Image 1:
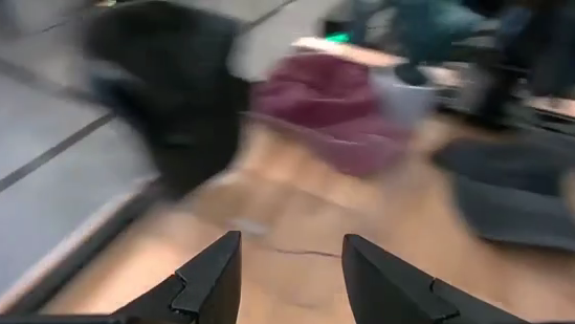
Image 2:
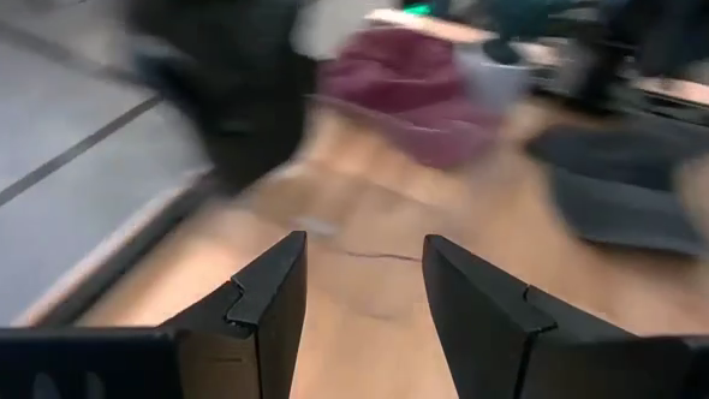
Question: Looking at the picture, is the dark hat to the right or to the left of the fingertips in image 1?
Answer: Right.

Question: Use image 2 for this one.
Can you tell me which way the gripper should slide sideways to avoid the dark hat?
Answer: Left.

